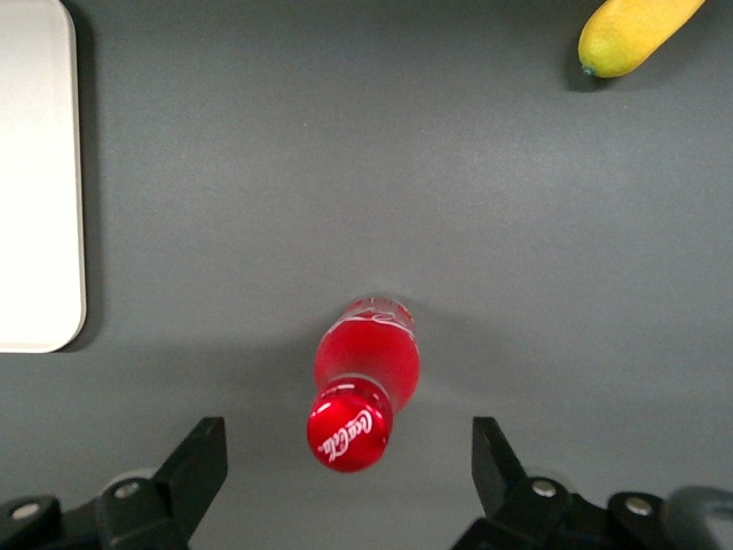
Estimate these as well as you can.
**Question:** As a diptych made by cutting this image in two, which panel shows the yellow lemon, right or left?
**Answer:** right

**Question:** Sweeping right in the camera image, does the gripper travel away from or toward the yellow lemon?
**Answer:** toward

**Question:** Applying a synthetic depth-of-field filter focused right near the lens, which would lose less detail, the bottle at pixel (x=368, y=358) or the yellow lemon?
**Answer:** the bottle

